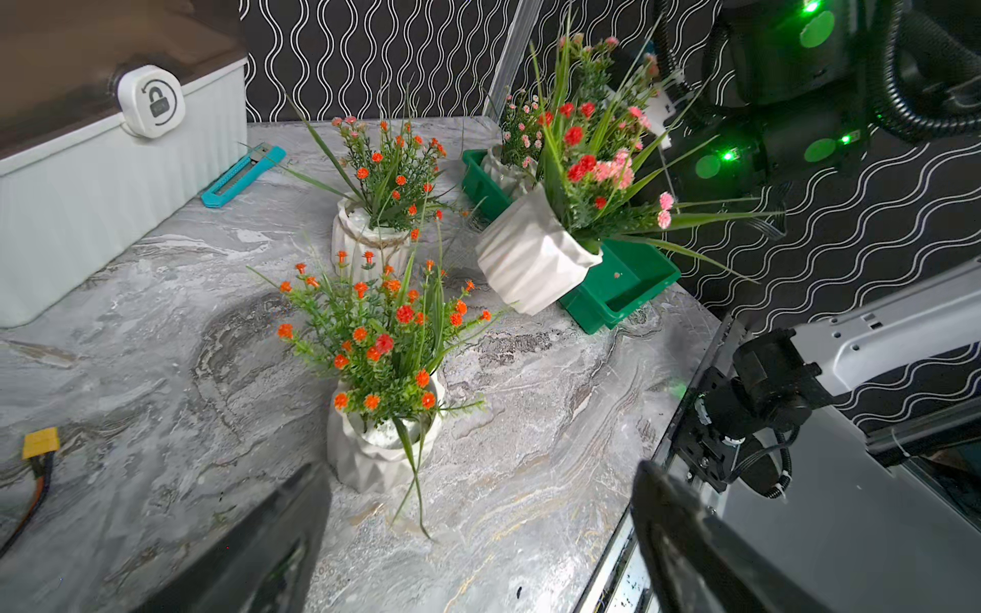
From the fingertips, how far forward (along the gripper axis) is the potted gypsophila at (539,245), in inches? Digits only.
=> 8.0
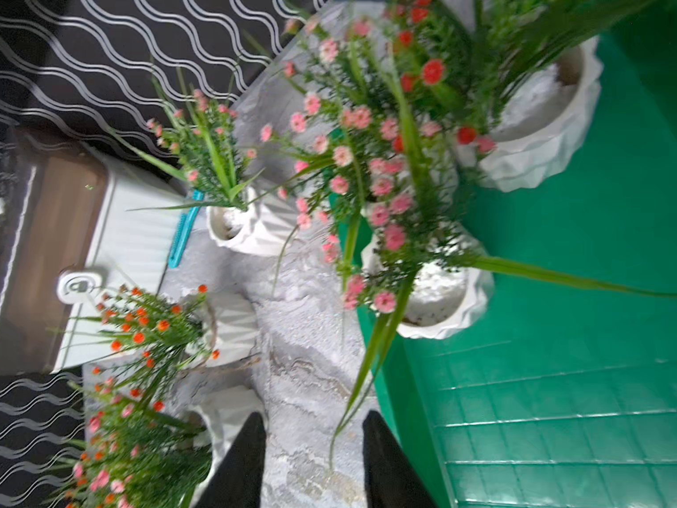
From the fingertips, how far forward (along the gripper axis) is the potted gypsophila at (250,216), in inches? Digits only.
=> 9.8
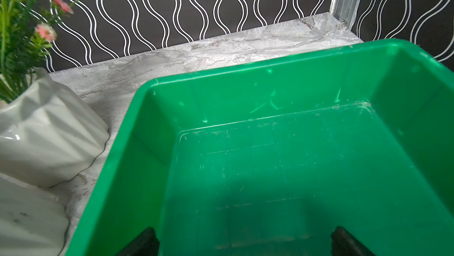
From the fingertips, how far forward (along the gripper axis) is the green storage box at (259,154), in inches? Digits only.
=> 3.5
